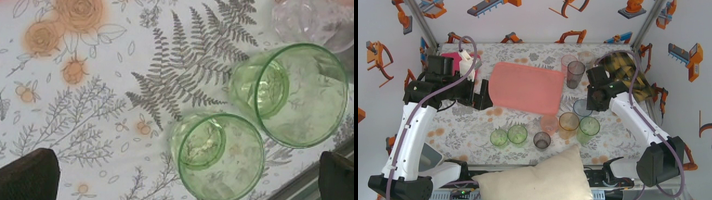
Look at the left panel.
The green tumblers @ 220,157: how far in front of the fingers, along the direction the hand points?
Answer:
5.8 inches.
how much to nudge the hand left or right for the green tumblers @ 220,157
Answer:
Right 1.3 inches.
